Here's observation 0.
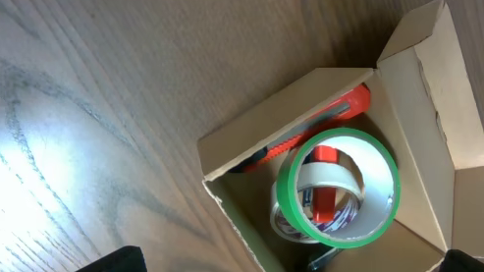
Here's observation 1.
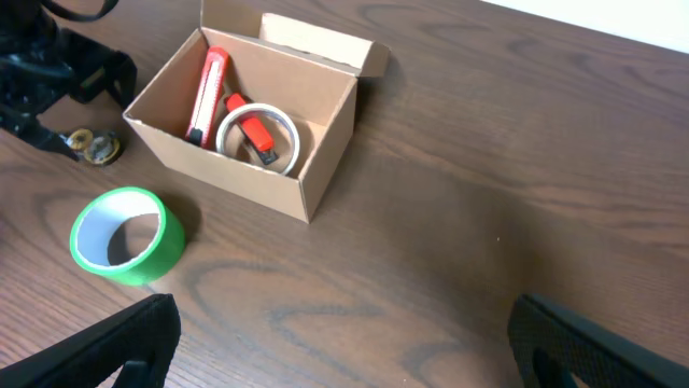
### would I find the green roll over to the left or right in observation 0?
right

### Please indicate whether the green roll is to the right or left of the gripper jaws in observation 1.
left

